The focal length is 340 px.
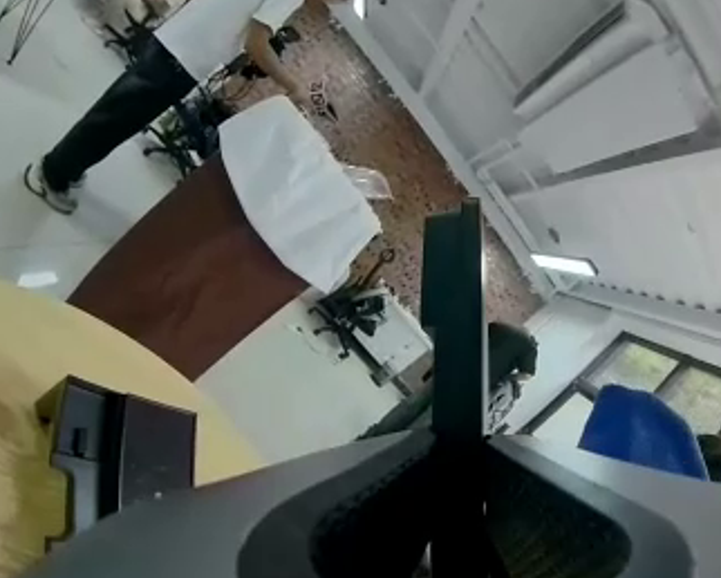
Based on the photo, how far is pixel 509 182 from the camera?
366.9cm

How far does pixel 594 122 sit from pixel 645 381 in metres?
2.540

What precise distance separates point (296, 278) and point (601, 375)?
142.51 inches

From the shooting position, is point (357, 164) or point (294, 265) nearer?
point (294, 265)

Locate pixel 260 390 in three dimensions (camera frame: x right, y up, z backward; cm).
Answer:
(-83.7, -83.2, -280.9)

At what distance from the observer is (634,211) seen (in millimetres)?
2164

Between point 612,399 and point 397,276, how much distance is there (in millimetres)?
4216

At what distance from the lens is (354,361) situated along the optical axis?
3.902 m

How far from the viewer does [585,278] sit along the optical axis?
377.1cm

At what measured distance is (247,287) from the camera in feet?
2.814

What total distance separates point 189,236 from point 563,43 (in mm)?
2550

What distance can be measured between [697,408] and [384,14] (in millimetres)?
5564

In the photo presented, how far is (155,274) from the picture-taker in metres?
0.806

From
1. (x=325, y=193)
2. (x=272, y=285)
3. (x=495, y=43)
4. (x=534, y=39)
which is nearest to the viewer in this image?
(x=325, y=193)

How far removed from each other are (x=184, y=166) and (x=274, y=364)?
189.6 centimetres

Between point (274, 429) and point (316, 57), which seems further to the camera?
point (316, 57)

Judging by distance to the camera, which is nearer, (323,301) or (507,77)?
(507,77)

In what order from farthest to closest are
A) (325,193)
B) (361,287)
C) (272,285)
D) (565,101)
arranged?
(361,287), (565,101), (272,285), (325,193)

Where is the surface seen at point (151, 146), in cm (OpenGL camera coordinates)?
(-184.7, 116.8, -270.9)

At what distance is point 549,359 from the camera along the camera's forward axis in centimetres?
343.2

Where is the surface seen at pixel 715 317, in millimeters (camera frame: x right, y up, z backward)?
(2899, -283, -1825)

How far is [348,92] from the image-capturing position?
4.017 meters

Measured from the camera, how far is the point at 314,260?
82.4 centimetres
